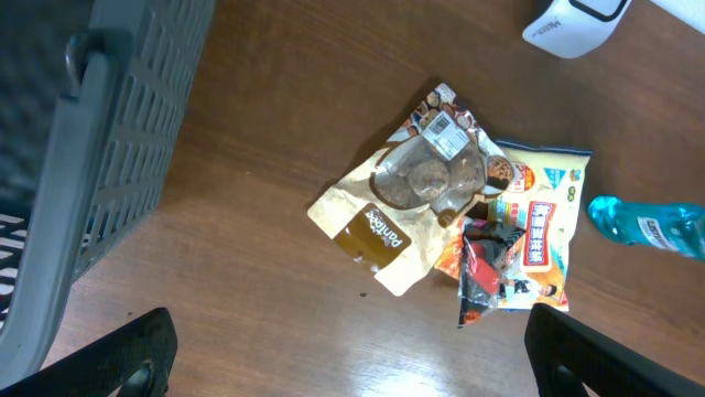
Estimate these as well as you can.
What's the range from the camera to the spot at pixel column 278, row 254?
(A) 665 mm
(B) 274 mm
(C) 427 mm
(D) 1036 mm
(C) 427 mm
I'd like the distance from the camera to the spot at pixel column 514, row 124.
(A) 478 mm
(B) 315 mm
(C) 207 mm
(A) 478 mm
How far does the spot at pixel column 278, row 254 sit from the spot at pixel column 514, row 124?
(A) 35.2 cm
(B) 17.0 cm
(A) 35.2 cm
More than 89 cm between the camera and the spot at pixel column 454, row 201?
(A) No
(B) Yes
(A) No
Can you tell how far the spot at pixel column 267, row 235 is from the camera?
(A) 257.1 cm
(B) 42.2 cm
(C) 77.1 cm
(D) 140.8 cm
(B) 42.2 cm
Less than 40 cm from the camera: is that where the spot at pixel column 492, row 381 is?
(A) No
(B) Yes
(A) No
